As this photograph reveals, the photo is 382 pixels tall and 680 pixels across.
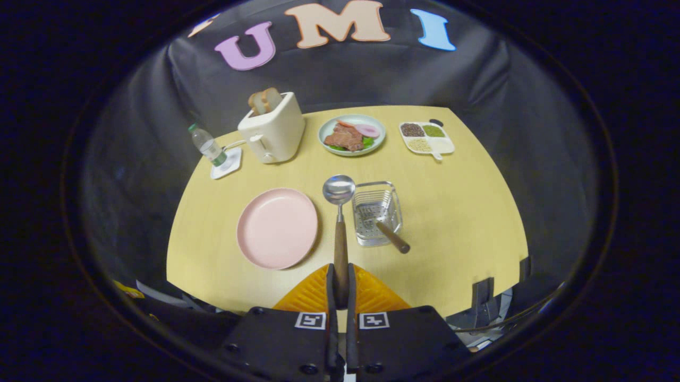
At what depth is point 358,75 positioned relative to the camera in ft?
1.76

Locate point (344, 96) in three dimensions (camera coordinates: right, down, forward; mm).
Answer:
(4, -516, 644)

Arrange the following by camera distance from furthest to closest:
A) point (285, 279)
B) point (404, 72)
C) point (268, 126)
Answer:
point (404, 72), point (268, 126), point (285, 279)

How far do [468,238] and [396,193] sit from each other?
8.88 inches

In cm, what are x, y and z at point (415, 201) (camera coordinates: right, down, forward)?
(16.8, 0.9, 38.4)

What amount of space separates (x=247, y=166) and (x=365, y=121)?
446mm

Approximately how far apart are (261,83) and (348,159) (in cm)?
60.1

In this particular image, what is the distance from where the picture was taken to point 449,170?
1.378ft

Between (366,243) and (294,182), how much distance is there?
269 millimetres

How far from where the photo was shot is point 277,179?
1.557 feet

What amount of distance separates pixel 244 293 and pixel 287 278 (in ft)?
0.42

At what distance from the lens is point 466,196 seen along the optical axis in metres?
0.37

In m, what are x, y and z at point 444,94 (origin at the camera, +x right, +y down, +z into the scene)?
(0.459, -0.541, 0.547)

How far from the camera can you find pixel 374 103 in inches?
26.51

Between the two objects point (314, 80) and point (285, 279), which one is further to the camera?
point (314, 80)

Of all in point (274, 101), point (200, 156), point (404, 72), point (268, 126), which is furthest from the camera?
point (200, 156)

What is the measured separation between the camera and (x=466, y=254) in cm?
29.4

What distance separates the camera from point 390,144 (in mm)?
498

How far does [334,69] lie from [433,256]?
0.80m

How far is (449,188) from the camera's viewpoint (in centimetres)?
39.1

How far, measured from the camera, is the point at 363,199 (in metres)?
0.35

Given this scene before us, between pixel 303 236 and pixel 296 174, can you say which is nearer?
pixel 303 236
